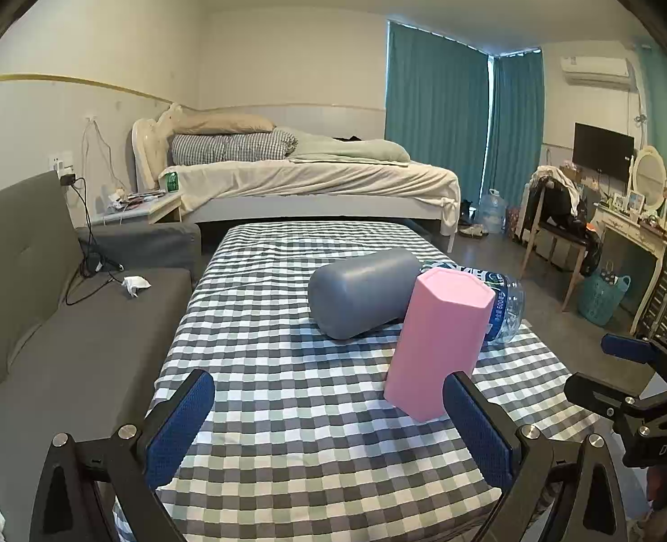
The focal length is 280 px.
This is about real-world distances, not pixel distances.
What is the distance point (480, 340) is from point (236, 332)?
0.696 ft

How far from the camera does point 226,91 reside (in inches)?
94.97

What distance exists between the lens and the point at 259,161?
5.205 feet

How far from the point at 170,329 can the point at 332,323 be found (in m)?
0.60

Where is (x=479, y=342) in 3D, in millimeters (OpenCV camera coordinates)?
(89, 42, 149)

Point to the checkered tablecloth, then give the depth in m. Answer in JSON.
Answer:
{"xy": [294, 414], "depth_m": 0.174}

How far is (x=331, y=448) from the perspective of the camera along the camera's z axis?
151 millimetres

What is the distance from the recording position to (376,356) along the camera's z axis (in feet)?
0.77

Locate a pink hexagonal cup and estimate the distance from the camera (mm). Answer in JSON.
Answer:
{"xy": [438, 341], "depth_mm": 151}

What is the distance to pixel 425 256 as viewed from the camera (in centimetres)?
45.8

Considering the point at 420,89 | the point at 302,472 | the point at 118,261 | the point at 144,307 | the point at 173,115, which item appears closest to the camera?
the point at 302,472

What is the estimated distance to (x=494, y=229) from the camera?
2621mm

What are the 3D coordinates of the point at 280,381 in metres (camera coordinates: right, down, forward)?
(-0.041, 0.086, 0.201)

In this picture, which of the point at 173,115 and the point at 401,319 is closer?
the point at 401,319

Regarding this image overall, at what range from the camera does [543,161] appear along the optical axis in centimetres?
230.2

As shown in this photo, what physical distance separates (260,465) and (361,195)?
64.84 inches

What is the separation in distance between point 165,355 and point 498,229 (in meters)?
3.10

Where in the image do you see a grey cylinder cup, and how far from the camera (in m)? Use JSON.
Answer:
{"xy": [361, 292], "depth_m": 0.228}

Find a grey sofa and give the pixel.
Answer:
[45,323]

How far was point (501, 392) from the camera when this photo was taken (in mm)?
189

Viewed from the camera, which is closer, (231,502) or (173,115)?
(231,502)
